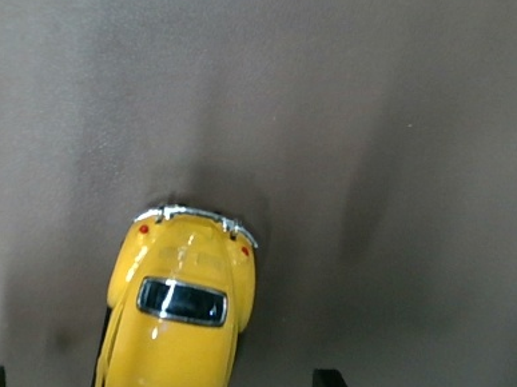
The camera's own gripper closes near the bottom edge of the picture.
**Question:** To point the jaws dead-on at the car at (170,359), how much should they move horizontally and vertically in the gripper's frame? Report lengths in inches.
**Answer:** Right by 0.2 inches, up by 0.7 inches

